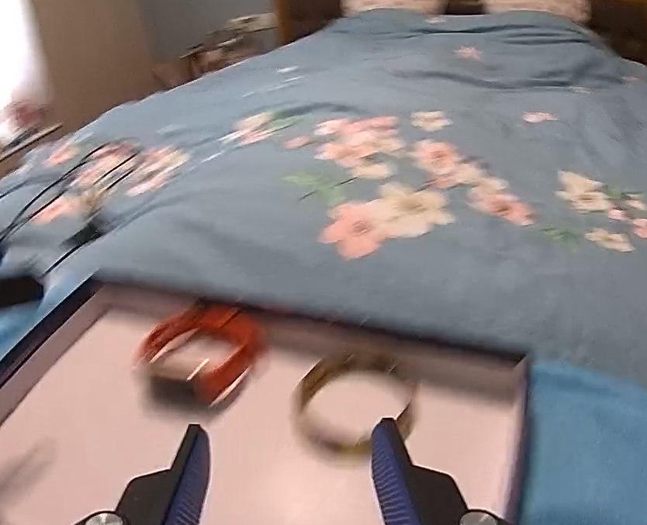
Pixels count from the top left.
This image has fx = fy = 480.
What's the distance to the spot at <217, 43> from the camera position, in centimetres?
243.2
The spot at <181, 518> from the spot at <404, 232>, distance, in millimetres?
428
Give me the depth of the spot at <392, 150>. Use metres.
0.679
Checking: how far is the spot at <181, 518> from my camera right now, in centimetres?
8.3
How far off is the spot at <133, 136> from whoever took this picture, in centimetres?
105.6
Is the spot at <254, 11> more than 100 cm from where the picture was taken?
yes
